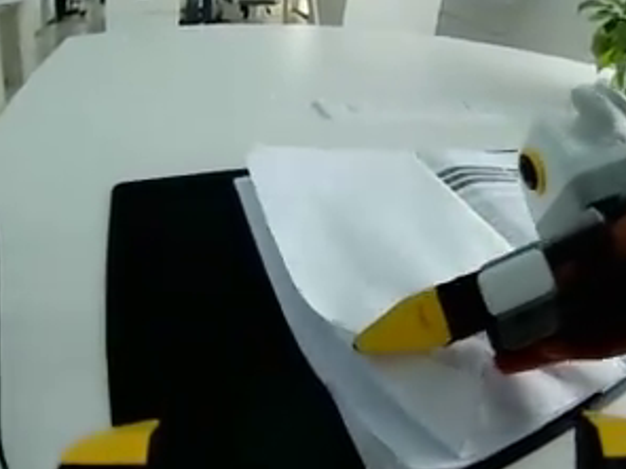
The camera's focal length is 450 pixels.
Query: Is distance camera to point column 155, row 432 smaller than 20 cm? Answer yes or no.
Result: yes
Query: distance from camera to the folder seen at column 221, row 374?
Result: 23.1 cm
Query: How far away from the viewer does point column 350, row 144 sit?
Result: 47.6 cm
